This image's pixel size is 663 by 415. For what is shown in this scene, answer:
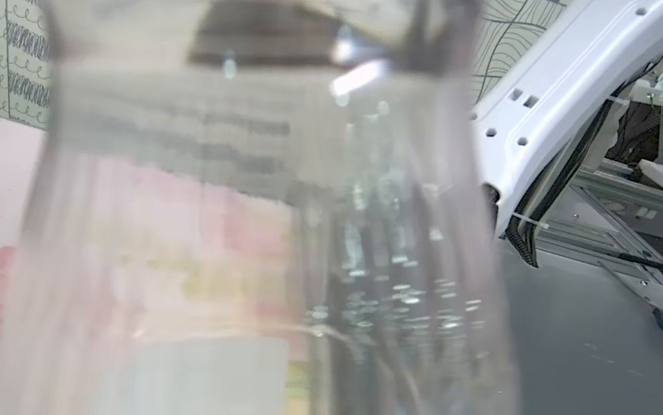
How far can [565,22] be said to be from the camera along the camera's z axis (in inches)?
14.52

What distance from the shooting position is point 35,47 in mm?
563

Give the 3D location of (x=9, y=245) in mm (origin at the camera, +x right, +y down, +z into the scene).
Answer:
(-259, 28, 355)

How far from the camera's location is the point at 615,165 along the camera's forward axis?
46.94 inches

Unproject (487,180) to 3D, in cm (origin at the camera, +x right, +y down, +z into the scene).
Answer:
(9.1, -1.3, 32.5)

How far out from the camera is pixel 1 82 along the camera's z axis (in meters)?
0.576

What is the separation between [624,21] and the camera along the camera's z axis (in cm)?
35.4

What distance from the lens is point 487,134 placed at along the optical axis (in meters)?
0.342

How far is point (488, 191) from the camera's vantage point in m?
0.328

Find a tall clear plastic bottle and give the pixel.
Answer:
[250, 327]

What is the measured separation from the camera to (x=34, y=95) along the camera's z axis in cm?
58.7
